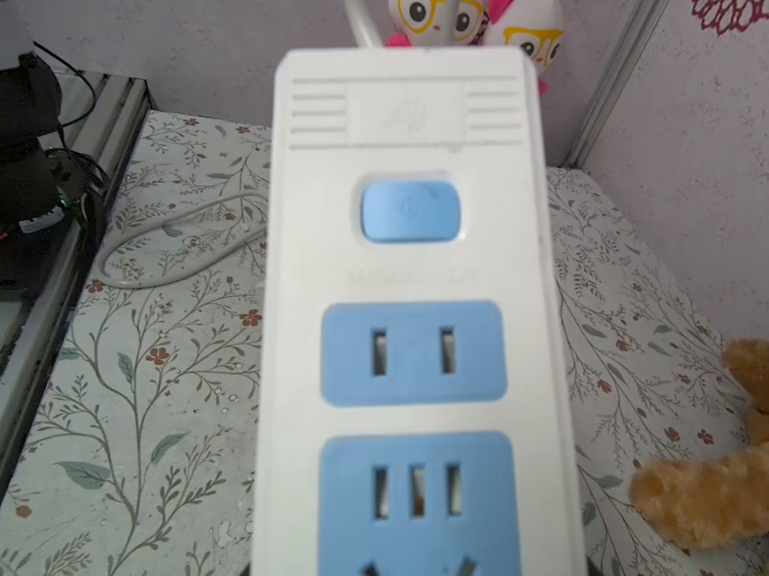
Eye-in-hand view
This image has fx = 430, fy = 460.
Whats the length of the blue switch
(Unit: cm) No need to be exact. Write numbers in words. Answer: two centimetres
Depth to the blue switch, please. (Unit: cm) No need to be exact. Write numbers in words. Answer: nine centimetres
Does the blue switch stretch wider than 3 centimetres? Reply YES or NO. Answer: NO
